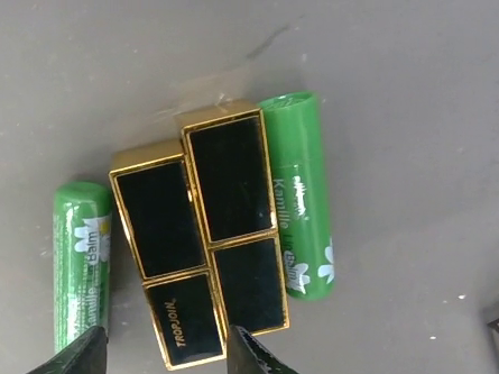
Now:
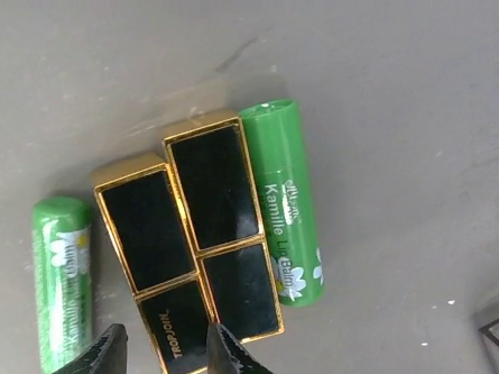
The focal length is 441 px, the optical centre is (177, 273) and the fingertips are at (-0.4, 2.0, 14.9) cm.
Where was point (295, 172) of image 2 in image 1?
[312, 166]
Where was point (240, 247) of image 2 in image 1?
[252, 241]
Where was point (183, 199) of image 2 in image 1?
[198, 190]
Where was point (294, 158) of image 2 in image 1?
[311, 153]
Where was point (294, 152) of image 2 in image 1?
[312, 146]
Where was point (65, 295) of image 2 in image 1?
[85, 283]
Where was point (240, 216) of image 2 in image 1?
[254, 209]
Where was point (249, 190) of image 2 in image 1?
[265, 183]
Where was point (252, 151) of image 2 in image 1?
[271, 143]
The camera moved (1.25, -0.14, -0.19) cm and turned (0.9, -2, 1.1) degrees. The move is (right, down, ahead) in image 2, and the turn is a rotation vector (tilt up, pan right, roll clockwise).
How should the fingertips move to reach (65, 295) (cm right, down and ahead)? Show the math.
In image 1: (85, 283)
Lens distortion: small
With the camera's turn undone = (85, 283) rotated by (-0.9, 2, -1.1) degrees = (101, 291)
Shift in x = 101 − 65 = 36 px
Pixels from centre = 101 − 177 = -76 px
Depth = (focal length × move right − pixels from centre × move ahead) ÷ shift = (441 × 1.25 − (-76) × (-0.19)) ÷ 36 = (551.25 − 14.44) ÷ 36 = 536.81 ÷ 36 = 14.9 cm
Right of the camera = (x − centre x) × depth ÷ focal length = (65 − 177) × 14.9 ÷ 441 = -3.8 cm
Down from the camera = (y − centre y) × depth ÷ focal length = (295 − 273) × 14.9 ÷ 441 = 0.7 cm
From the fingertips = (right, down, depth) − fingertips = (-3.8, 0.7, 14.9) − (-0.4, 2.0, 14.9) = (-3.4, -1.3, 0.0) cm
Would the fingertips close on that exact spot? maybe
